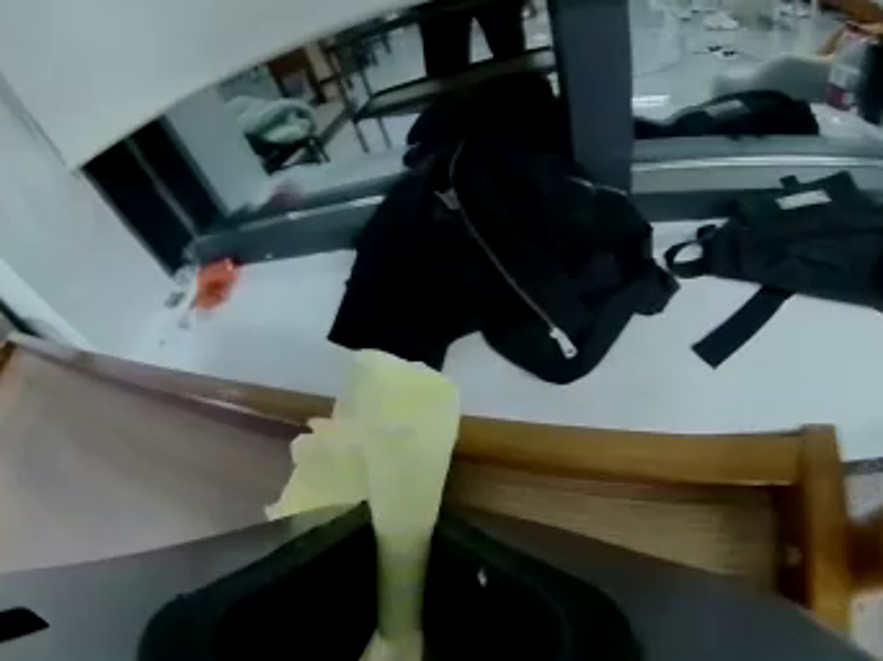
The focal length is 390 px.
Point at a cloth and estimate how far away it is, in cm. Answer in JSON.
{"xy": [494, 238], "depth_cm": 44.8}
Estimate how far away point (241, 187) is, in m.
1.050
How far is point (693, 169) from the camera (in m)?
0.490
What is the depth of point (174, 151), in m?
0.827
